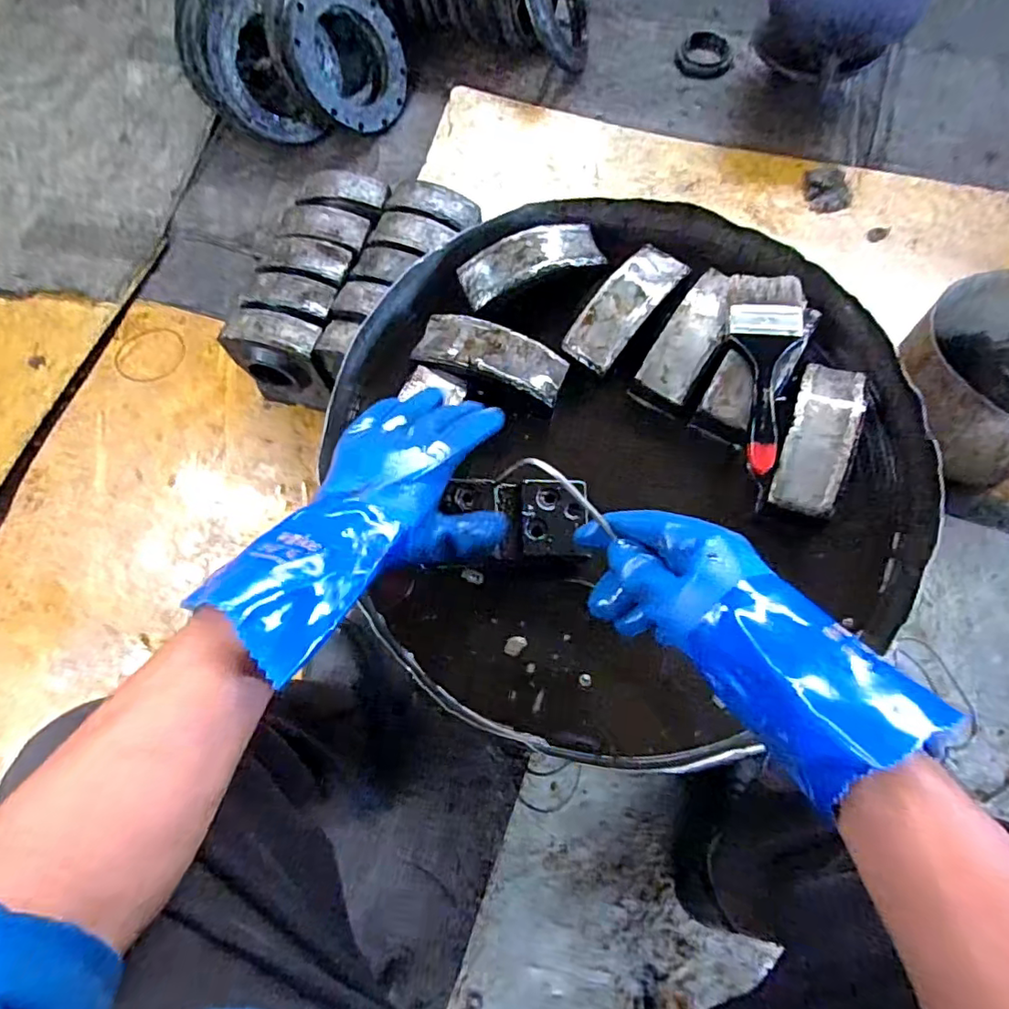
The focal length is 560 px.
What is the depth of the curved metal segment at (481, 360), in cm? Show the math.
Opposite edges: (423, 333), (564, 379)
Physical span parallel to the image plane ~ 15.6 cm
Apparent span = sqrt((564 - 423)**2 + (379 - 333)**2) = 148 px
Depth = focal length * physical span / apparent span = 560 * 15.6 / 148 = 59.0 cm
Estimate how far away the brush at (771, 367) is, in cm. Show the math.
Opposite edges: (794, 301), (750, 474)
Physical span parallel to the image plane ~ 17.3 cm
Apparent span = sqrt((794 - 750)**2 + (474 - 301)**2) = 179 px
Depth = focal length * physical span / apparent span = 560 * 17.3 / 179 = 54.1 cm
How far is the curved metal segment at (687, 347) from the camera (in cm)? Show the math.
Opposite edges: (728, 277), (655, 400)
Physical span parallel to the image plane ~ 15.2 cm
Apparent span = sqrt((728 - 655)**2 + (400 - 277)**2) = 143 px
Depth = focal length * physical span / apparent span = 560 * 15.2 / 143 = 59.5 cm
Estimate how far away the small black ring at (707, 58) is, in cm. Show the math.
Opposite edges: (673, 59), (733, 59)
Physical span parallel to the image plane ~ 13.8 cm
Apparent span = 733 - 673 = 60 px
Depth = focal length * physical span / apparent span = 560 * 13.8 / 60 = 128.8 cm
